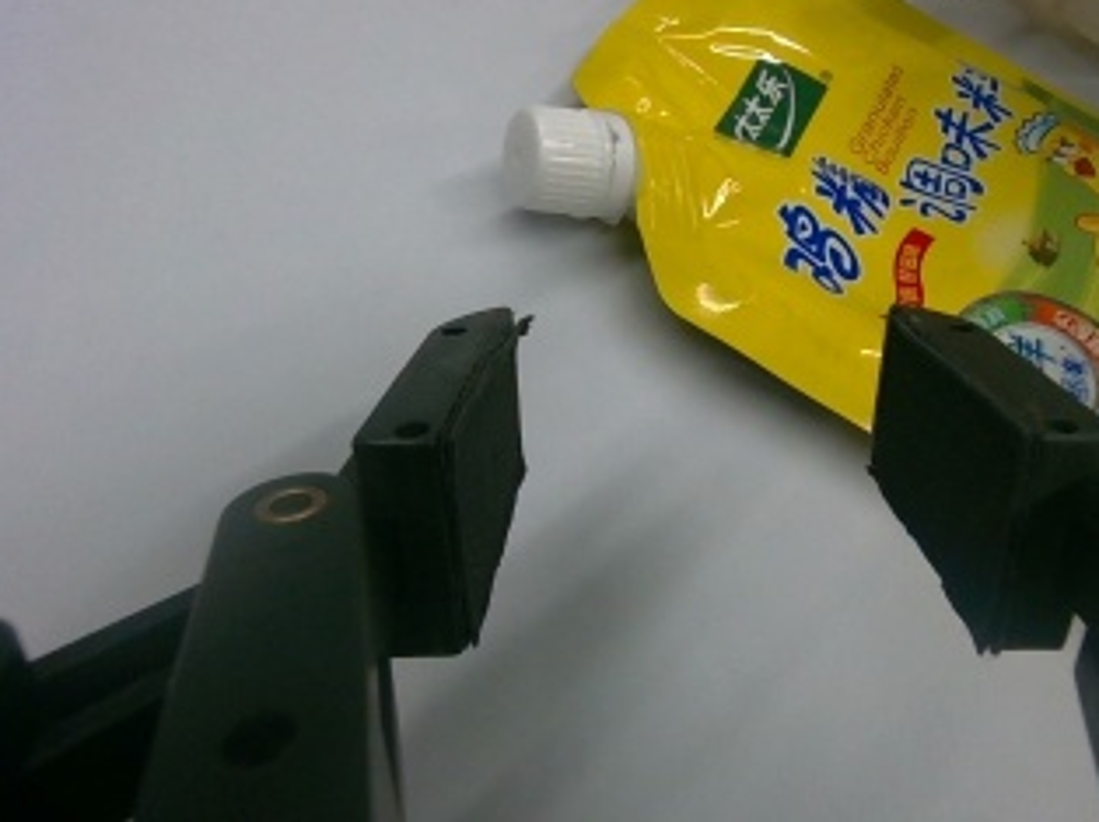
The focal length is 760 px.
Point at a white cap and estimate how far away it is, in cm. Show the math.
Location: (572, 148)
Edge pixels: (507, 152), (635, 171)
Size in pixels = sqrt((635 - 507)^2 + (171 - 152)^2) = 129 px
Physical size ≈ 2.5 cm
Depth = focal length * physical size / size in pixels = 760 * 2.5 / 129 = 14.7 cm
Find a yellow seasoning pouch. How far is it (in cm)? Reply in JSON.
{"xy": [859, 173], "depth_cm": 18.6}
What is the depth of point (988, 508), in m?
0.082
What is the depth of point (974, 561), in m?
0.085
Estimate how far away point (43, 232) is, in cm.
13.0
